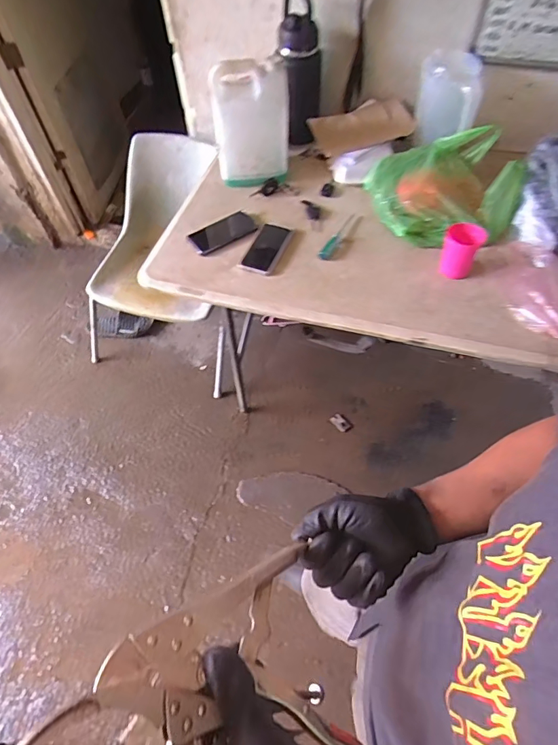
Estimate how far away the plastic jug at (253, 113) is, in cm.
113.8
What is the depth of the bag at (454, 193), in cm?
110.1
